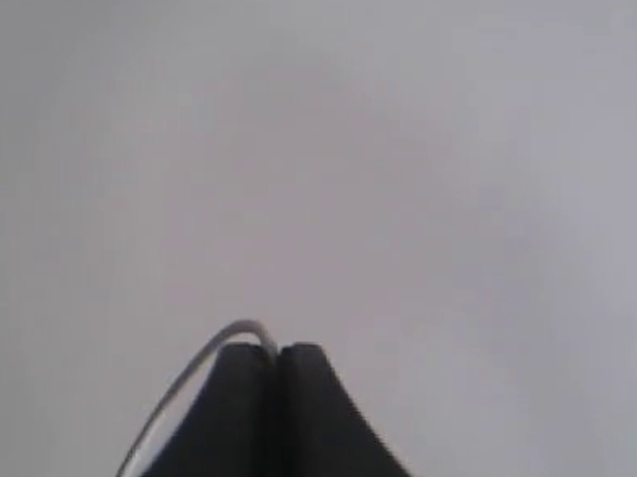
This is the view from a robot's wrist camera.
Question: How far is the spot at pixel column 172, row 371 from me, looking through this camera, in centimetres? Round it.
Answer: ~82 centimetres.

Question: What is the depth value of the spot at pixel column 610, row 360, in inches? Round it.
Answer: ~24 inches.

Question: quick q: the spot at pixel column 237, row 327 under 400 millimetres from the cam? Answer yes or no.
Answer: No.

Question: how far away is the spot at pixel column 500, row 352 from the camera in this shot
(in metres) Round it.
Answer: ~0.64 metres.

